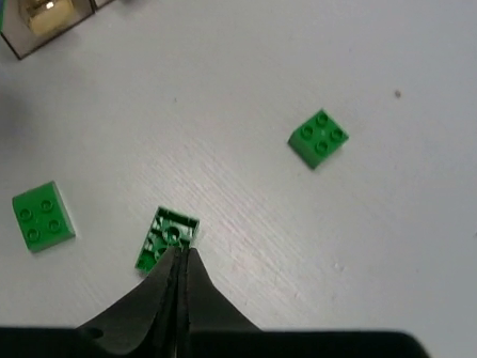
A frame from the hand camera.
To grasp the green lego located at <44, 221>, what opening width is needed (metres)?

0.034 metres.

What distance is there between the green lego located at <44, 221> and the green brick located at <172, 229> (metres)?

0.093 metres.

What's the distance from my viewpoint to the green brick located at <172, 229> (metres)?

0.301 metres.

